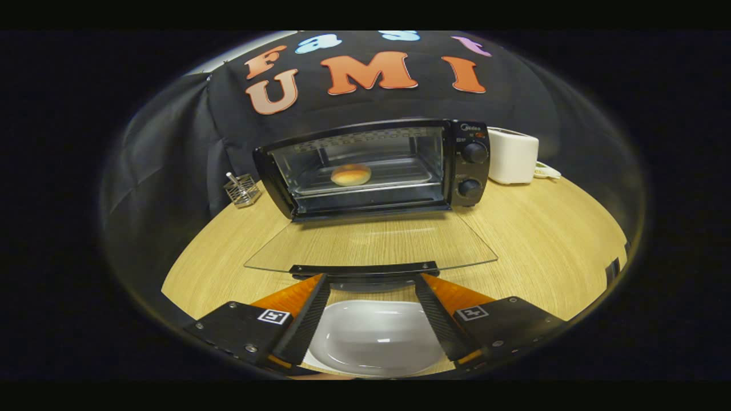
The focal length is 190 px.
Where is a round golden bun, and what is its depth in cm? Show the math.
Location: (351, 174)
Edges: (331, 176), (371, 173)
Span in pixels = √((371 − 331)² + (176 − 173)²) = 40 px
Real span ≈ 7.4 cm
Distance = focal length × real span / span in pixels = 190 × 7.4 / 40 = 35.1 cm
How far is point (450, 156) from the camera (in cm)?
25.9
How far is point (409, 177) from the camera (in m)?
0.324
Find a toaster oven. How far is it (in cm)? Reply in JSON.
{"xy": [404, 164], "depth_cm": 40.0}
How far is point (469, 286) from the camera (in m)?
0.204
